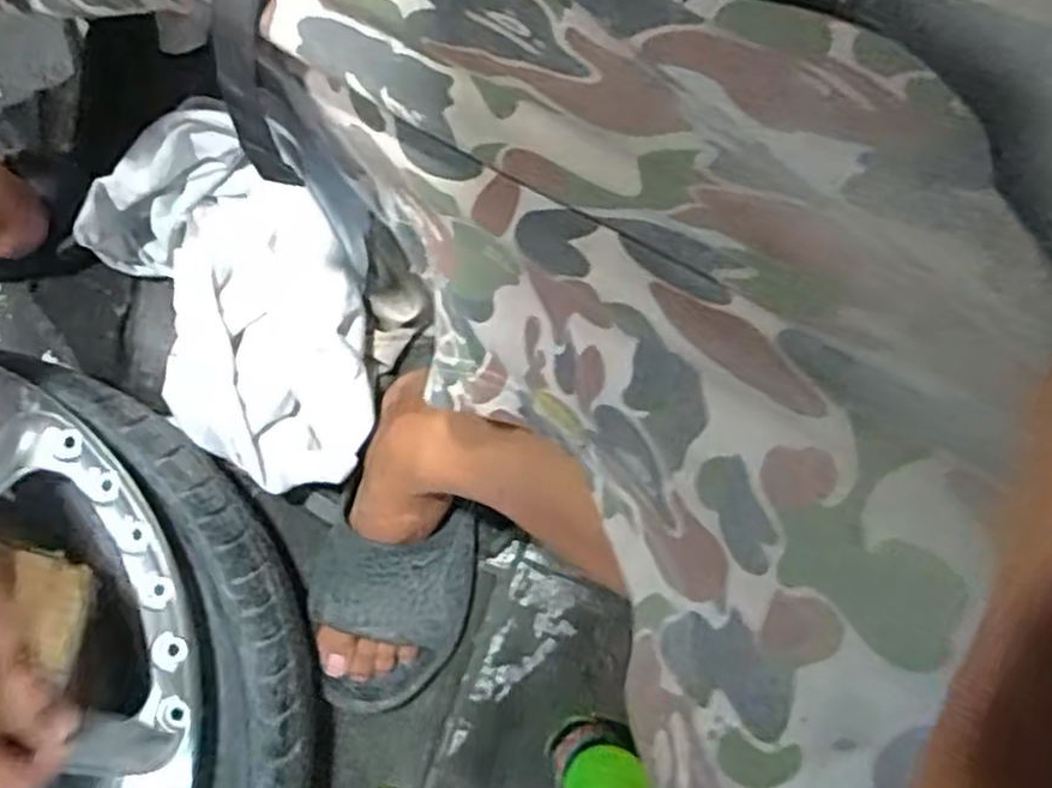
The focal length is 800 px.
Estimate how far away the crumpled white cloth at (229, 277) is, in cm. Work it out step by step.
Endpoints: (154, 122), (347, 479)
Actual size ≈ 29.9 cm
Size in pixels = √((347 - 154)² + (479 - 122)²) = 406 px
Depth = focal length · actual size / size in pixels = 800 · 29.9 / 406 = 58.9 cm
